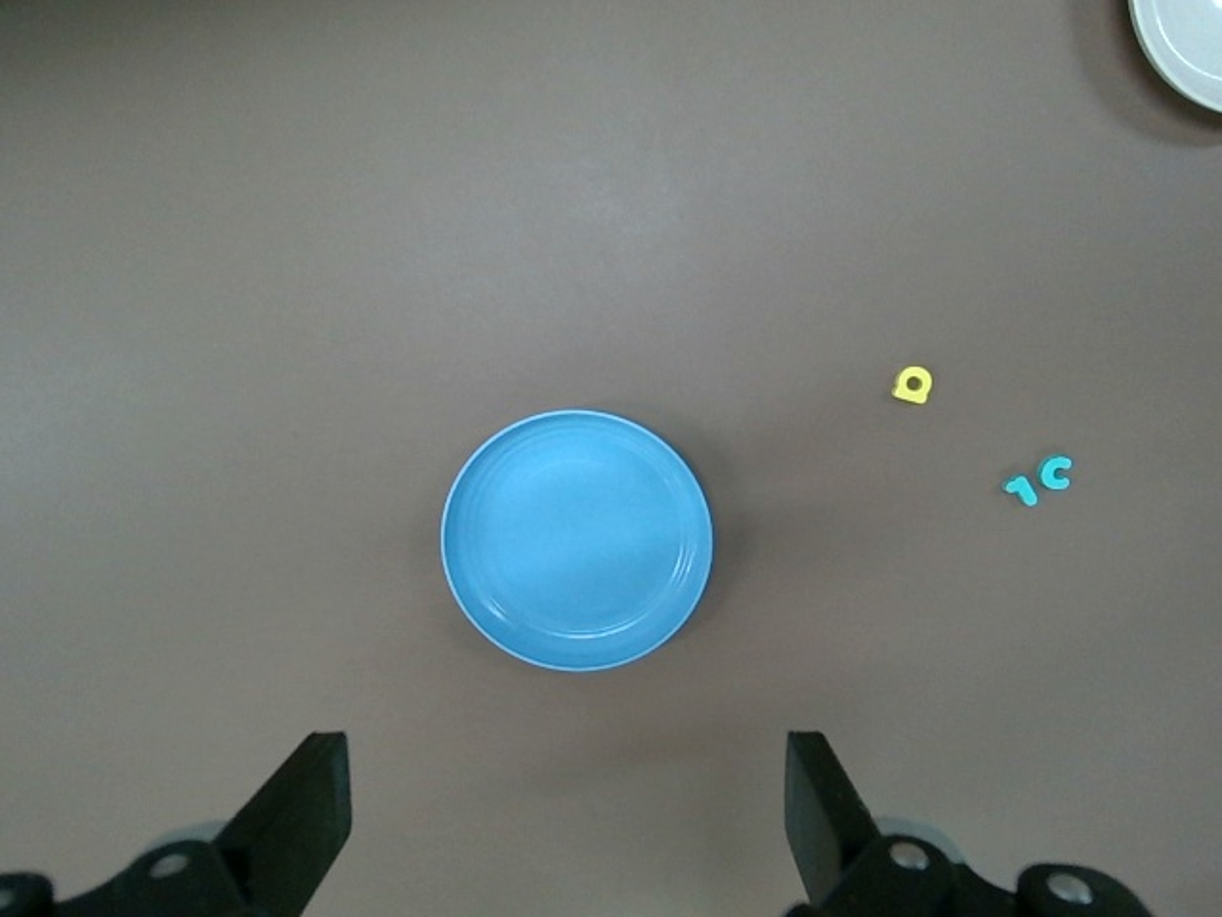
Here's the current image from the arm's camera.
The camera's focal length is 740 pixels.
(1) Exceeds 300 millimetres in width: the blue plate? Return a boolean.
Solution: False
